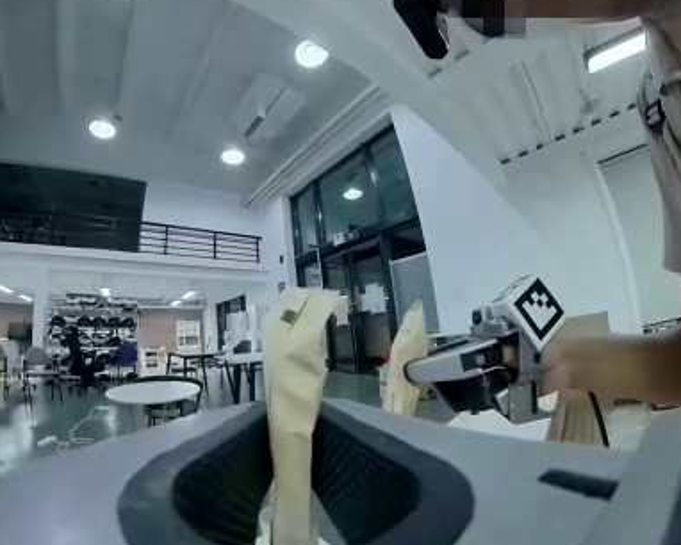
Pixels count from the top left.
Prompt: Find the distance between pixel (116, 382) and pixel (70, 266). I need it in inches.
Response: about 103.5 in

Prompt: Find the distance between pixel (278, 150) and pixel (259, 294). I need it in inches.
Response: about 159.4 in

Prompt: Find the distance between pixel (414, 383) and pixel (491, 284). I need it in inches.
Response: about 140.7 in

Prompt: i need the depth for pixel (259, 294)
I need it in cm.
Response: about 739.8 cm

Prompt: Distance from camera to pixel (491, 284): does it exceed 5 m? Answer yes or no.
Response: no

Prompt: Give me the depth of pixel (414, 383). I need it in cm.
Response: about 31.5 cm

